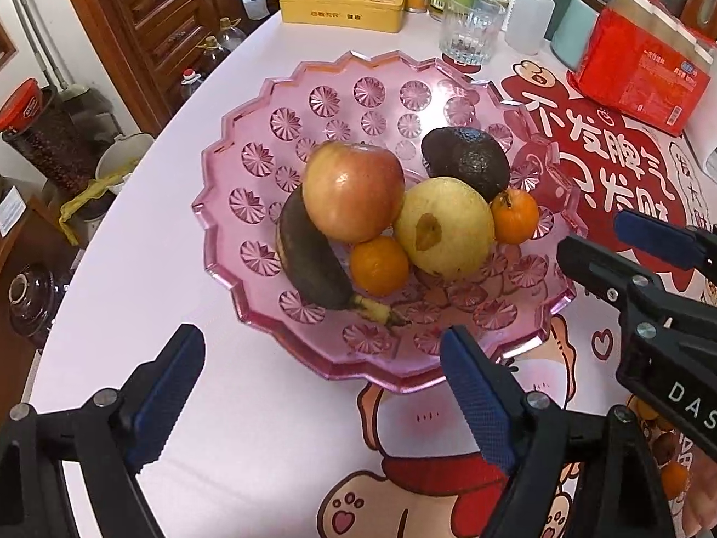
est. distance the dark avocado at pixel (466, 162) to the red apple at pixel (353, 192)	3.8 inches
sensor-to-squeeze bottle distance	12.9 inches
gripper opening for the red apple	2.5 inches
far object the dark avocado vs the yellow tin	the yellow tin
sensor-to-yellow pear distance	7.8 inches
